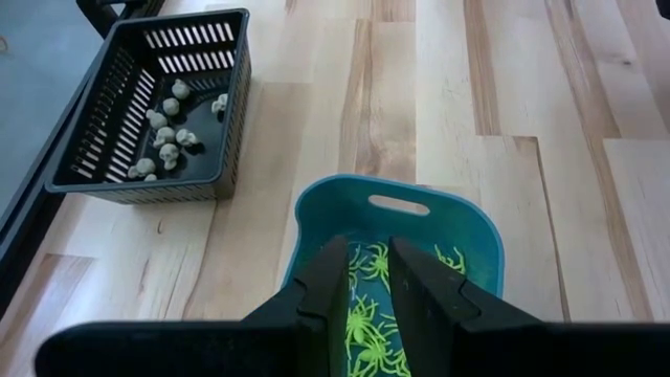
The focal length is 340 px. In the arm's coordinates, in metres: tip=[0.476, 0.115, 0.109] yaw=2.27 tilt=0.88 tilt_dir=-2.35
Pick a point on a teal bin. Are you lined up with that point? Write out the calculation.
Teal bin: at (452, 231)
Where the gripper would land, going straight down: (376, 310)
Offset right in the image ~ 0.043 m
Offset up in the image ~ 0.034 m
Image right, in the arm's axes = (cos(yaw), sin(yaw)) = (cos(2.27), sin(2.27)) = (-0.644, 0.765)
Image up, in the arm's axes = (-sin(yaw), cos(yaw)) = (-0.765, -0.644)
Move = offset right * image right + offset up * image up = 0.043 * (-0.644, 0.765) + 0.034 * (-0.765, -0.644) = (-0.054, 0.011) m
New position = tip + move = (0.476, 0.115) + (-0.054, 0.011) = (0.422, 0.126) m
Length of the move = sqrt((-0.054)**2 + 0.011**2) = 0.055 m
Lined up (within 0.02 m)? 0.055 >= 0.02, so no
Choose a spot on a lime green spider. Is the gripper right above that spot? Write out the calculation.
Lime green spider: at (361, 330)
Where the gripper would land, going straight down: (376, 310)
Offset right in the image ~ -0.010 m
Offset up in the image ~ -0.010 m
Image right, in the arm's axes = (cos(yaw), sin(yaw)) = (cos(2.27), sin(2.27)) = (-0.644, 0.765)
Image up, in the arm's axes = (-sin(yaw), cos(yaw)) = (-0.765, -0.644)
Move = offset right * image right + offset up * image up = -0.010 * (-0.644, 0.765) + (-0.010) * (-0.765, -0.644) = (0.014, -0.001) m
New position = tip + move = (0.476, 0.115) + (0.014, -0.001) = (0.490, 0.114) m
Length of the move = sqrt(0.014**2 + (-0.001)**2) = 0.014 m
Lined up (within 0.02 m)? 0.014 < 0.02, so yes
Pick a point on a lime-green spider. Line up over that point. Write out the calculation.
Lime-green spider: at (375, 268)
Where the gripper would land, going straight down: (376, 310)
Offset right in the image ~ 0.000 m
Offset up in the image ~ 0.025 m
Image right, in the arm's axes = (cos(yaw), sin(yaw)) = (cos(2.27), sin(2.27)) = (-0.644, 0.765)
Image up, in the arm's axes = (-sin(yaw), cos(yaw)) = (-0.765, -0.644)
Move = offset right * image right + offset up * image up = 0.000 * (-0.644, 0.765) + 0.025 * (-0.765, -0.644) = (-0.019, -0.016) m
New position = tip + move = (0.476, 0.115) + (-0.019, -0.016) = (0.457, 0.099) m
Length of the move = sqrt((-0.019)**2 + (-0.016)**2) = 0.025 m
Lined up already (within 0.02 m)? 0.025 >= 0.02, so no
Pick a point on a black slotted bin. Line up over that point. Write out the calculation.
Black slotted bin: at (159, 50)
Where the gripper would land, going straight down: (376, 310)
Offset right in the image ~ -0.172 m
Offset up in the image ~ 0.210 m
Image right, in the arm's axes = (cos(yaw), sin(yaw)) = (cos(2.27), sin(2.27)) = (-0.644, 0.765)
Image up, in the arm's axes = (-sin(yaw), cos(yaw)) = (-0.765, -0.644)
Move = offset right * image right + offset up * image up = -0.172 * (-0.644, 0.765) + 0.210 * (-0.765, -0.644) = (-0.050, -0.267) m
New position = tip + move = (0.476, 0.115) + (-0.050, -0.267) = (0.426, -0.152) m
Length of the move = sqrt((-0.050)**2 + (-0.267)**2) = 0.272 m
Lined up already (within 0.02 m)? 0.272 >= 0.02, so no
